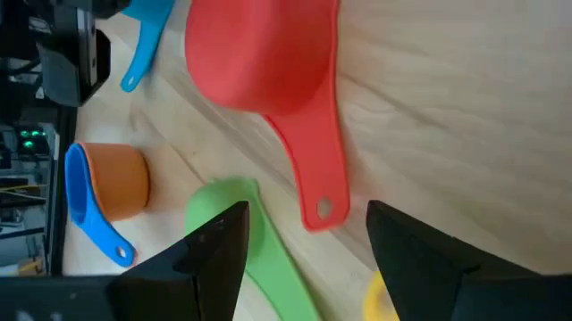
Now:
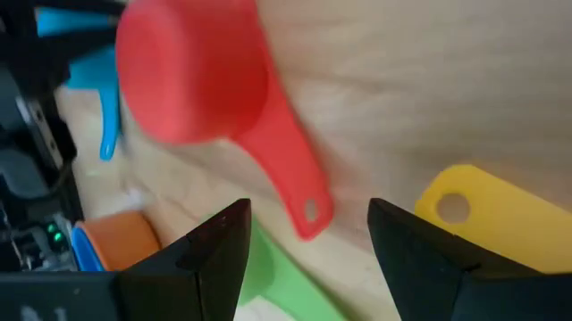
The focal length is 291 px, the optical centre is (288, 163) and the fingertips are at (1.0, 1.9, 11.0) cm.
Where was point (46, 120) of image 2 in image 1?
[96, 37]
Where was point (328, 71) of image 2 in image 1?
[383, 90]
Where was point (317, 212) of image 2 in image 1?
[331, 211]
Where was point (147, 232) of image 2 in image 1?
[142, 171]
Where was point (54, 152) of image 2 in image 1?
[93, 69]
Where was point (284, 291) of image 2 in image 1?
[265, 269]
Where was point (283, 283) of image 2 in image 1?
[267, 261]
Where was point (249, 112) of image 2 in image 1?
[294, 100]
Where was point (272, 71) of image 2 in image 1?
[332, 71]
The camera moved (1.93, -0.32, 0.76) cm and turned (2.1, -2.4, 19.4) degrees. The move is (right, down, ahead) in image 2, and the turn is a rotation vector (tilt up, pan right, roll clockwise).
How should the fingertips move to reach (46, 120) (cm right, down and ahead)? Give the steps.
Same point in image 1: (96, 37)
Lens distortion: small
Without the rotation = (96, 37) rotated by (-2.1, 2.4, -19.4) degrees = (87, 118)
Shift in x = 87 − 46 = 41 px
Pixels from centre = 87 − 288 = -201 px
Depth = (focal length × move right − pixels from centre × move ahead) ÷ shift = (291 × 1.93 − (-201) × 0.76) ÷ 41 = (561.63 − (-152.76)) ÷ 41 = 714.39 ÷ 41 = 17.4 cm
Right of the camera ≈ -14.7 cm
Down from the camera ≈ -2.6 cm
Offset = (right, down, depth) − fingertips = (-14.7, -2.6, 17.4) − (1.0, 1.9, 11.0) = (-15.7, -4.5, 6.4) cm
Is that point where the fingertips would close? no
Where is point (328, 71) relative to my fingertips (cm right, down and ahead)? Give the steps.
Same point in image 1: (383, 90)
Lens distortion: small
Without the rotation = (383, 90) rotated by (-2.1, 2.4, -19.4) degrees = (367, 71)
Shift in x = 367 − 328 = 39 px
Pixels from centre = 367 − 288 = 79 px
Depth = (focal length × move right − pixels from centre × move ahead) ÷ shift = (291 × 1.93 − 79 × 0.76) ÷ 39 = (561.63 − 60.04) ÷ 39 = 501.59 ÷ 39 = 12.9 cm
Right of the camera = (x − centre x) × depth ÷ focal length = (328 − 288) × 12.9 ÷ 291 = 1.8 cm
Down from the camera = (y − centre y) × depth ÷ focal length = (71 − 163) × 12.9 ÷ 291 = -4.1 cm
Offset = (right, down, depth) − fingertips = (1.8, -4.1, 12.9) − (1.0, 1.9, 11.0) = (0.8, -6.0, 1.9) cm
Is that point where the fingertips would close? no
